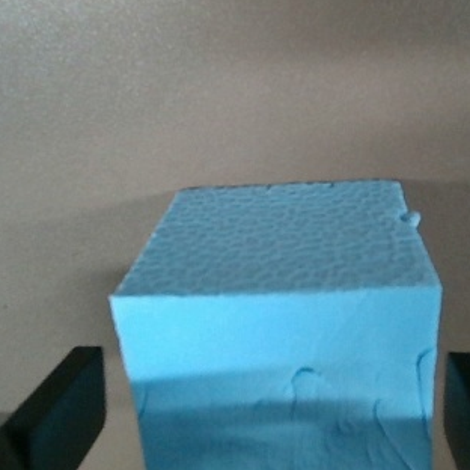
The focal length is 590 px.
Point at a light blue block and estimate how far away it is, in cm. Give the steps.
Pixel: (279, 306)
Opposite edges: (122, 350), (436, 350)
Apparent span = 436 - 122 = 314 px
Real span: about 5.4 cm
Distance = focal length * real span / apparent span = 590 * 5.4 / 314 = 10.1 cm
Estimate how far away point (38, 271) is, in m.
0.16
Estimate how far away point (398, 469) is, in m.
0.11
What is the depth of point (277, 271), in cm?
10.5
